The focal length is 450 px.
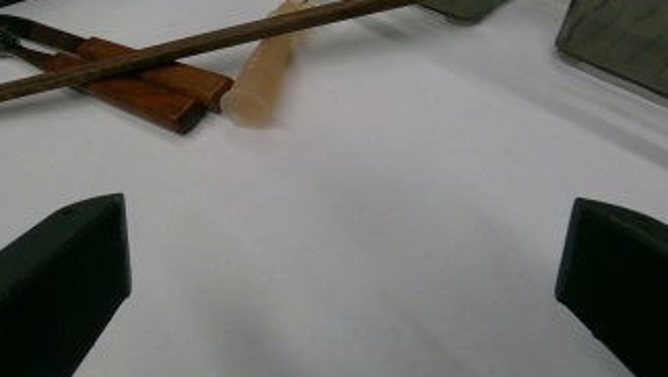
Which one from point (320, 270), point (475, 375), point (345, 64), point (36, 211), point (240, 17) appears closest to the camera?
point (475, 375)

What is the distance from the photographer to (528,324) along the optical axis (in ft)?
0.428

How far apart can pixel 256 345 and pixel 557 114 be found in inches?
5.54

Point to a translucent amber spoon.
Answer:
(279,42)

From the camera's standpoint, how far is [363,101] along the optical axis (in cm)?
19.1

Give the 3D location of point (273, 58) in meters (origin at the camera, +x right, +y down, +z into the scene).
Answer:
(-0.027, -0.057, 0.195)

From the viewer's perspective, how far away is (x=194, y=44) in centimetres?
19.5

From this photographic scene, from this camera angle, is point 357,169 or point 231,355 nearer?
point 231,355

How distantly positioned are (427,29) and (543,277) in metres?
0.133

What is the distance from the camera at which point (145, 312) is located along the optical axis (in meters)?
0.138

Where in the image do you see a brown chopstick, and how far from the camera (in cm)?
(192, 42), 19.5 cm

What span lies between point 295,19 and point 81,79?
4.00 inches

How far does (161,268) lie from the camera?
14.7 cm

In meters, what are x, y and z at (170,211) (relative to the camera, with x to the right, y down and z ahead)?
(-0.061, 0.008, 0.161)

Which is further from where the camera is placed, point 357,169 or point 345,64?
point 345,64

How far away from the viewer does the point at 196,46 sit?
195 mm

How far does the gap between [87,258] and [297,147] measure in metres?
0.114

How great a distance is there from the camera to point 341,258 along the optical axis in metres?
0.146

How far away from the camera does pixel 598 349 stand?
0.125m
